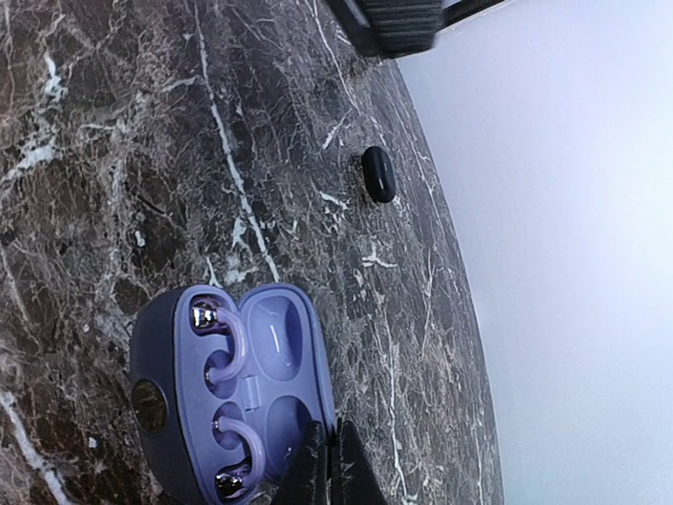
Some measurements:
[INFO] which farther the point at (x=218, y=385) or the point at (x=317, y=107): The point at (x=317, y=107)
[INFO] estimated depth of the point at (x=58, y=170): 12.9cm
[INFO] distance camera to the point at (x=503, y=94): 60.0cm
